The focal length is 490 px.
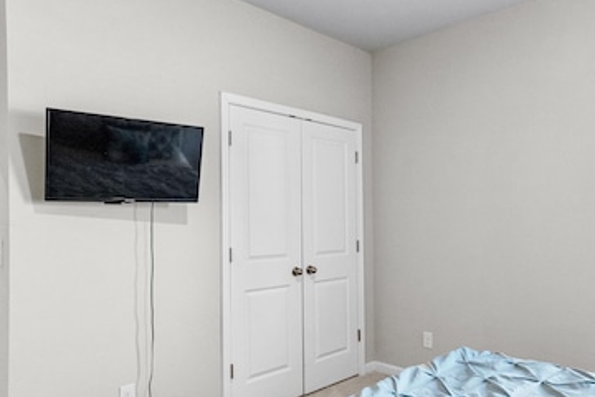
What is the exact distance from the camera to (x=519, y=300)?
10.5 feet

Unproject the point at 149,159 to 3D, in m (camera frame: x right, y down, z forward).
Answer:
(-0.76, -0.20, 2.69)

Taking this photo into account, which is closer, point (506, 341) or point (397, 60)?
point (506, 341)

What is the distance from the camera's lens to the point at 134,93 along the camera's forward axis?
2852mm

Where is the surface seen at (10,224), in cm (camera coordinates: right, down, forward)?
(-131, 13, 242)

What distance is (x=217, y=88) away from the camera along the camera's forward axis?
127 inches

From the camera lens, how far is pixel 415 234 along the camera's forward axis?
3.86 m

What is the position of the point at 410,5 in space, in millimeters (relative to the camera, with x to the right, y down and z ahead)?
(787, -1310, 3373)

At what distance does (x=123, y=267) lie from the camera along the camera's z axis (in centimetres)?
275

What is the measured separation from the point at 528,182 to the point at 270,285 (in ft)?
6.25

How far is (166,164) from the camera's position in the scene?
109 inches

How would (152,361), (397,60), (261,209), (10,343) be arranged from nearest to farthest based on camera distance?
(10,343)
(152,361)
(261,209)
(397,60)

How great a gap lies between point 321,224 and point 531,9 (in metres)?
2.10

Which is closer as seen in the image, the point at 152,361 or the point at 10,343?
the point at 10,343

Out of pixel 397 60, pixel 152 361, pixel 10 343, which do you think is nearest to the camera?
pixel 10 343

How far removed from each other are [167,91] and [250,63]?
0.68 meters

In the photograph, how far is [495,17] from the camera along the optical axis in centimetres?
341

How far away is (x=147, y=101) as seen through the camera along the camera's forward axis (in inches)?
114

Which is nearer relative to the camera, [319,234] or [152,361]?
[152,361]

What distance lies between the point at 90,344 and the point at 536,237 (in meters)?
2.75

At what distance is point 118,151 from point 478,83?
8.07 feet

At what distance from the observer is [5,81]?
2471 millimetres

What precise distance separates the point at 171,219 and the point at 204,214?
22 cm
